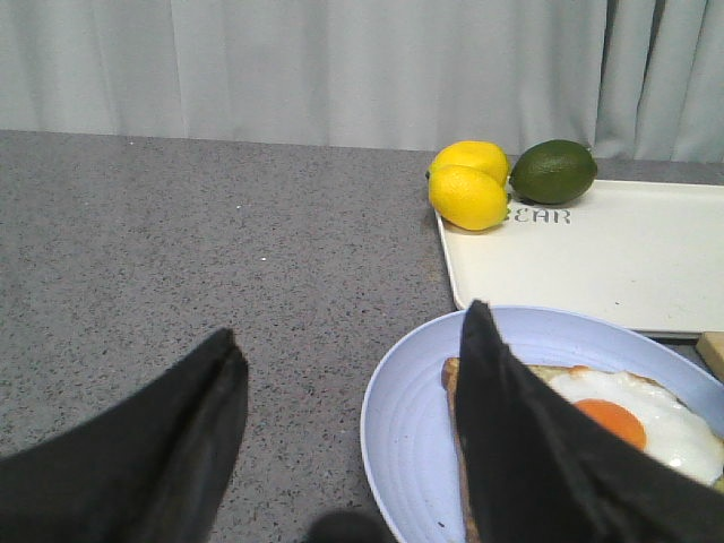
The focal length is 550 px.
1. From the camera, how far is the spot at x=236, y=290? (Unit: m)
0.448 m
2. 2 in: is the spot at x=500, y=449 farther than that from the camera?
Yep
